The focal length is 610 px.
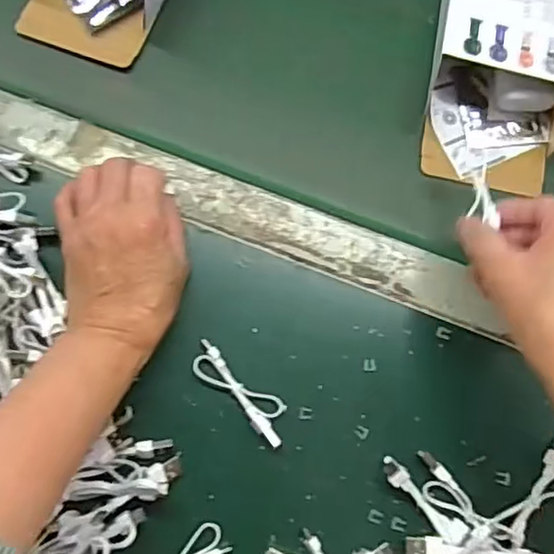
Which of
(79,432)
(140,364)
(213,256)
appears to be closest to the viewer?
(79,432)

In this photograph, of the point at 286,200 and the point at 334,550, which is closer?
the point at 334,550

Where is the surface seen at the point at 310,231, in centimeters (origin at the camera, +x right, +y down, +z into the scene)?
(2.3, -3.3, 43.2)

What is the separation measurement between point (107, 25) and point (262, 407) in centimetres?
30.4

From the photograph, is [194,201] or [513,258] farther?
[194,201]

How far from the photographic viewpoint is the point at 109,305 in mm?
359

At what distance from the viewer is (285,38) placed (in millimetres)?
479

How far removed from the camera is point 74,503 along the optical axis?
0.370 meters

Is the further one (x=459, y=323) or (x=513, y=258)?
(x=459, y=323)

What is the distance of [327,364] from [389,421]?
0.054 meters

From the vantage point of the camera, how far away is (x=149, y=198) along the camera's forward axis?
1.237ft

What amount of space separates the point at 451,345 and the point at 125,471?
0.740 feet

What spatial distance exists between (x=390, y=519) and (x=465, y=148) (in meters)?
0.267

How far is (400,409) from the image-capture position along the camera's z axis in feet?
1.339

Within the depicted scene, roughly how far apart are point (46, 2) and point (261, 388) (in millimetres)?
332

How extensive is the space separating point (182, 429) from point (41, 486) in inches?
4.50

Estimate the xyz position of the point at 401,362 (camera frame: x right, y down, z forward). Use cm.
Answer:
(8.3, 5.6, 41.3)

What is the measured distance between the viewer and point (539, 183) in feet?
1.502

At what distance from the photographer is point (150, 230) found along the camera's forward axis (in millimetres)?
369

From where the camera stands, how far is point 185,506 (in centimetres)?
38.4

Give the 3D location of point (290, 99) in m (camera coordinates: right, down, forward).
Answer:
(0.010, -0.142, 0.481)

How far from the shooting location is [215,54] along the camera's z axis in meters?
0.470

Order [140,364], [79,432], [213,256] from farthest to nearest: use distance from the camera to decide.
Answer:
[213,256] > [140,364] > [79,432]
